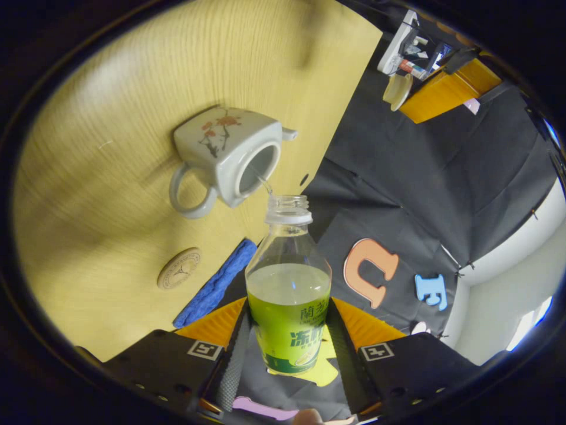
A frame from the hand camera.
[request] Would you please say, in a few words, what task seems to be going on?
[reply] Pouring from a bottle into a teapot
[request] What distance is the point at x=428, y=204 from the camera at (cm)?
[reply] approx. 81.2 cm
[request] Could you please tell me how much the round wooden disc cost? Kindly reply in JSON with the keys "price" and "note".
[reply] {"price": null, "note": "The price can't be determined from the photo."}
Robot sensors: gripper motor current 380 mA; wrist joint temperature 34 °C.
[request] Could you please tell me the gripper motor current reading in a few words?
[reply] 380 mA
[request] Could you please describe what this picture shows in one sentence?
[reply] A gripper holds an open plastic bottle with a green label beside a white floral teapot on a wooden surface, with a blue cloth-like item, a round wooden disc and large colourful letters on dark material nearby.
